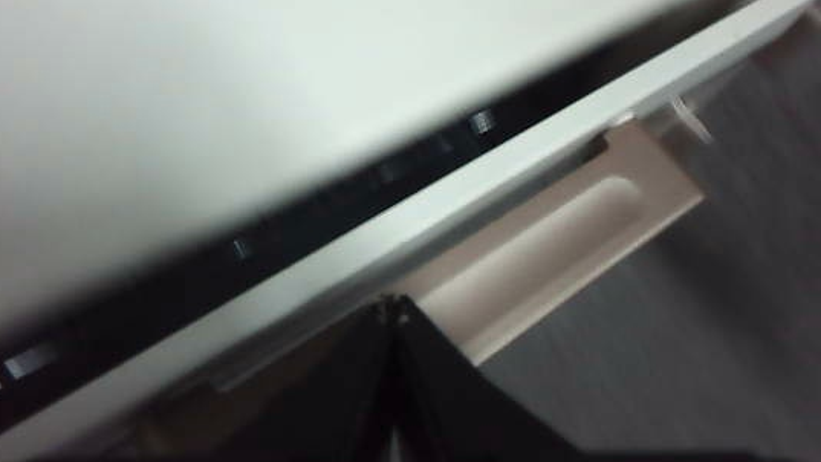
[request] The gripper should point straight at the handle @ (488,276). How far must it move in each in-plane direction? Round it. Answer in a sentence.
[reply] Centering the claw on the handle means moving it 0.02 metres to the right and 0.01 metres up.
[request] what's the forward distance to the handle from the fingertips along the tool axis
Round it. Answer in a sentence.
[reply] For the fingertips to be even with the handle, the arm must advance 0.02 metres.
